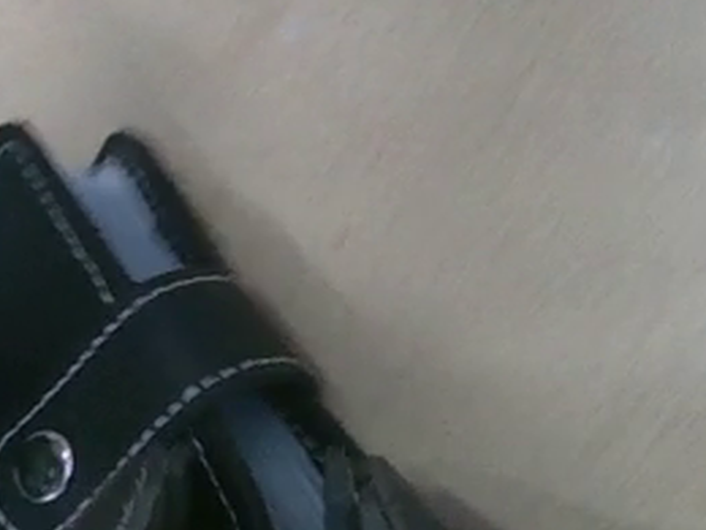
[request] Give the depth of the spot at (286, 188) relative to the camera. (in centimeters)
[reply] 18
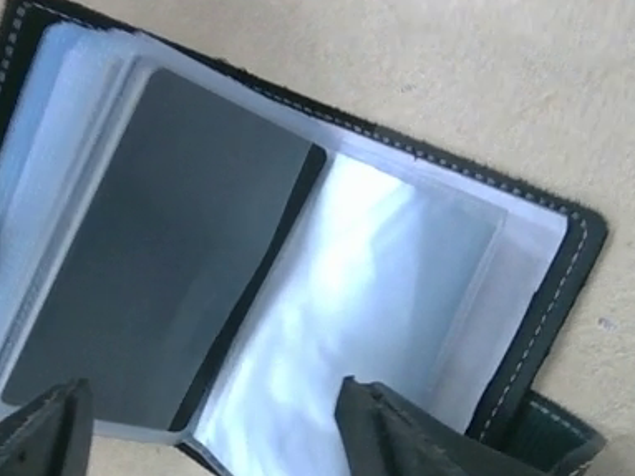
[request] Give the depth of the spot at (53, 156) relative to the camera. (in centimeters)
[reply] 15
